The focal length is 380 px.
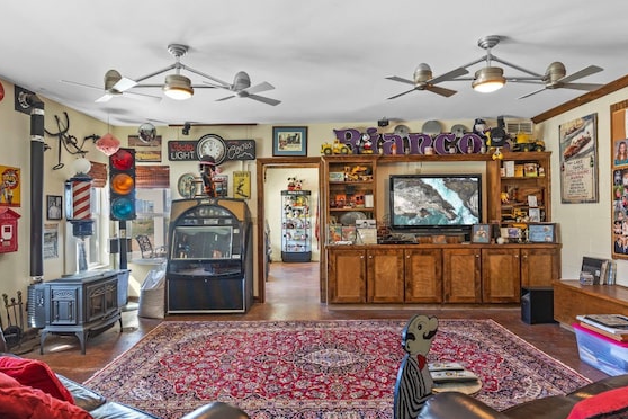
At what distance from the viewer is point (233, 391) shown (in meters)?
2.66

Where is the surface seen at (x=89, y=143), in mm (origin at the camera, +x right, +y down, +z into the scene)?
(-2921, -855, 4913)

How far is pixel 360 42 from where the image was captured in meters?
2.94

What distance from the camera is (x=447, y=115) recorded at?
514 cm

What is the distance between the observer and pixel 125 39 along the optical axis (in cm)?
280

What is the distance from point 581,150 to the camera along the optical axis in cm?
453

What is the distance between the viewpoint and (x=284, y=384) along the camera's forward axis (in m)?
2.76

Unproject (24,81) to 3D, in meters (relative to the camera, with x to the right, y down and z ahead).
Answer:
(-2.80, -1.23, 3.63)

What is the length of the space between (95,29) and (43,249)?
8.16 ft

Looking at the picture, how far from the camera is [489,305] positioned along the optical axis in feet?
16.4

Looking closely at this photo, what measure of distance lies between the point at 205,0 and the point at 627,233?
429 cm

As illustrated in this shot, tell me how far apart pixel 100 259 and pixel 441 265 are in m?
4.58

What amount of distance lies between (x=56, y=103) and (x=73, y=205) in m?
1.19

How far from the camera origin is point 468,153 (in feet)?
17.3

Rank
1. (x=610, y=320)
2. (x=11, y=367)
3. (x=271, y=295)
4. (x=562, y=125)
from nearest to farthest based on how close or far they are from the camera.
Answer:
(x=11, y=367), (x=610, y=320), (x=562, y=125), (x=271, y=295)

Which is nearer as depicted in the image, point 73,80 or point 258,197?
point 73,80

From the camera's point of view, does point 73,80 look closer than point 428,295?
Yes

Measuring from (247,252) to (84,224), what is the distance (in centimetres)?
191

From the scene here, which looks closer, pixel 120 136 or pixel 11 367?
pixel 11 367

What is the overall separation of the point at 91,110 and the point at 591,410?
17.5 ft

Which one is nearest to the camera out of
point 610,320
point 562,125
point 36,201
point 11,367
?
point 11,367

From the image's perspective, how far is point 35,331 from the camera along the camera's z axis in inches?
155

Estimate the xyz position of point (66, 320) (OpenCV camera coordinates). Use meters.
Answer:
(-2.23, 1.00, 3.40)
